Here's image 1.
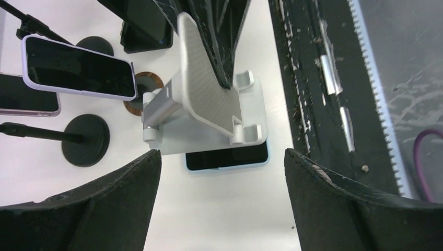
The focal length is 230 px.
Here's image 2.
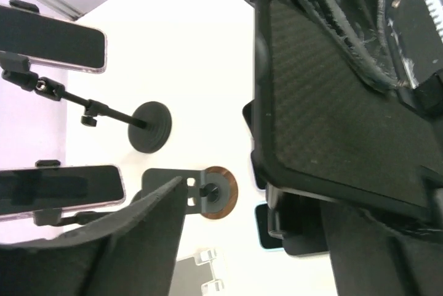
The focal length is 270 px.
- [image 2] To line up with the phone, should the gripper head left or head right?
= left
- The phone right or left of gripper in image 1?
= left
